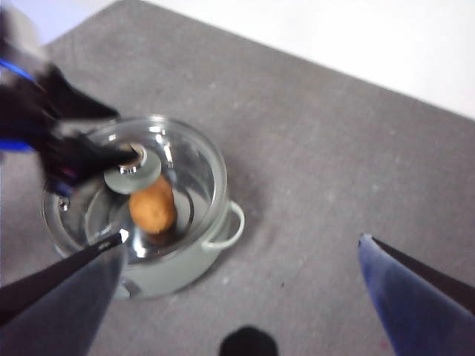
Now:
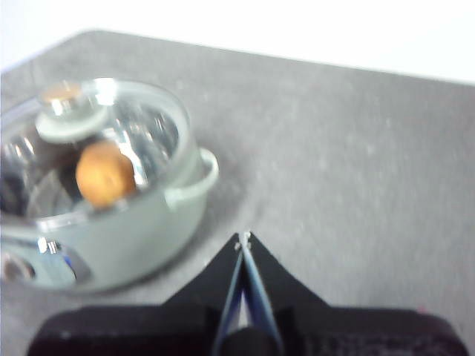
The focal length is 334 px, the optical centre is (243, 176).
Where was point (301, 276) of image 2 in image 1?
[298, 302]
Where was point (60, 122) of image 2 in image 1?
[124, 180]
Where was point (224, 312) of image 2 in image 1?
on the gripper
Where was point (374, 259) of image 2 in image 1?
[357, 295]
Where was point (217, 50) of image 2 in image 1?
[250, 47]
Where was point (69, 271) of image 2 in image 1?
[126, 290]
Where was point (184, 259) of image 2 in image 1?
[207, 273]
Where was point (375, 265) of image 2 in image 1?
[356, 301]
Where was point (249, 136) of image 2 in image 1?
[271, 157]
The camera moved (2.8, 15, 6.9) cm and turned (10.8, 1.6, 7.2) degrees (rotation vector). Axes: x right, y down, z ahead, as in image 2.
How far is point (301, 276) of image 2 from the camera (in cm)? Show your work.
Match in image 1: (298, 302)
Lens distortion: small
With the camera's turn undone = (298, 302) rotated by (-10.8, -1.6, -7.2) degrees = (314, 371)
Shift in y = 371 - 276 = 95 px
Pixels from centre = 371 - 176 = 195 px
Depth = (focal length · move down - pixels from centre · move ahead) / shift = (334 · 15 - 195 · 6.9) / 95 = (5010 - 1345.5) / 95 = 3664.5 / 95 = 38.6 cm
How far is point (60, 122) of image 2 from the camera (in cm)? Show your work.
Match in image 1: (124, 180)
Lens distortion: small
With the camera's turn undone = (124, 180) rotated by (-10.8, -1.6, -7.2) degrees = (116, 260)
Shift in y = 260 - 122 = 138 px
Pixels from centre = 260 - 176 = 84 px
Depth = (focal length · move down - pixels from centre · move ahead) / shift = (334 · 15 - 84 · 6.9) / 138 = (5010 - 579.6) / 138 = 4430.4 / 138 = 32.1 cm
